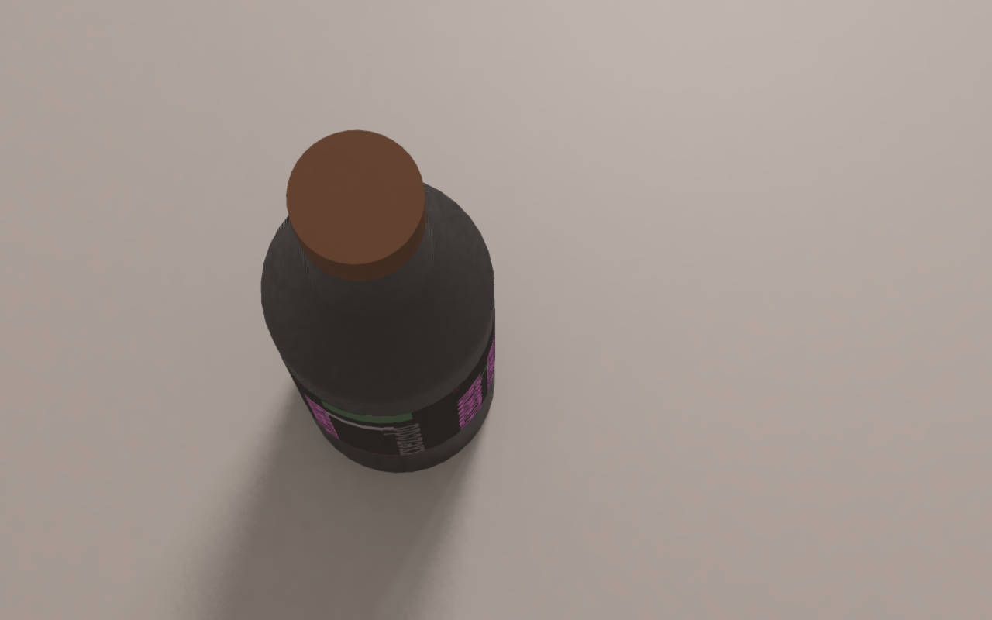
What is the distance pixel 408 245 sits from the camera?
49.1cm

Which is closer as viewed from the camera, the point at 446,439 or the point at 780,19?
the point at 446,439

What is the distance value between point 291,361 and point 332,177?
96mm

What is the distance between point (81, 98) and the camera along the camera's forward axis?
2.409 feet

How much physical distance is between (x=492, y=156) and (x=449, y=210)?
16.2cm

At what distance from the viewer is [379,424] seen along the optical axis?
61.0 centimetres

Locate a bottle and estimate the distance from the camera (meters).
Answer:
(381, 304), 0.529 meters

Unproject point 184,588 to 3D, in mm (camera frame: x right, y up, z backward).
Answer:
(-96, -86, -703)

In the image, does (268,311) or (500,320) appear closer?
(268,311)

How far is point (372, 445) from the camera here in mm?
652

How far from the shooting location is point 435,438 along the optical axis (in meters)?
0.66

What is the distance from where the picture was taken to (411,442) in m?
0.65

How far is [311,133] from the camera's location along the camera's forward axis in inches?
28.82

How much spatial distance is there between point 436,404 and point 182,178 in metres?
0.17

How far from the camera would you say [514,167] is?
730 millimetres

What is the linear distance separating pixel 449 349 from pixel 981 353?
22.4 centimetres

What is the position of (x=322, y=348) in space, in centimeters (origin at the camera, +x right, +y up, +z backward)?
(-4.3, -0.9, -55.8)

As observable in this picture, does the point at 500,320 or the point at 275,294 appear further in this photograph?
the point at 500,320
